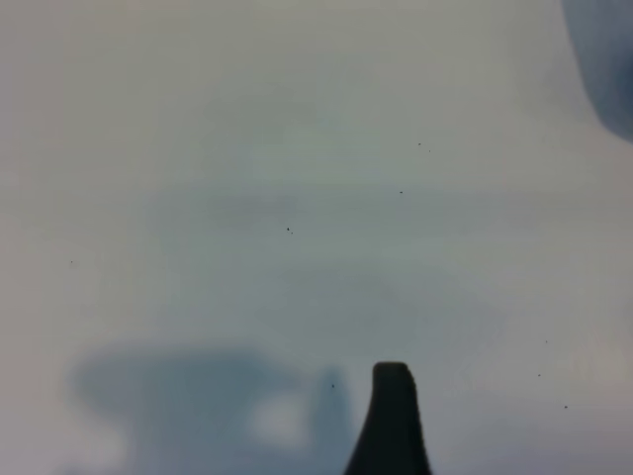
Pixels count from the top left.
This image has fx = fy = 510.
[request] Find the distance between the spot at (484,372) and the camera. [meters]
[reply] approximately 0.267 m
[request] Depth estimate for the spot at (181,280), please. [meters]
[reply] approximately 0.292 m
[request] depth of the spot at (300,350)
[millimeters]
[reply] approximately 272 mm
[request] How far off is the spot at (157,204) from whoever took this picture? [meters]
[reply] approximately 0.321 m
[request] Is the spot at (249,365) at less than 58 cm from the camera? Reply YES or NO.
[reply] YES
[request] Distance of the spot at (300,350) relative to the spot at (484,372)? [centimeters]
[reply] approximately 9.6 cm
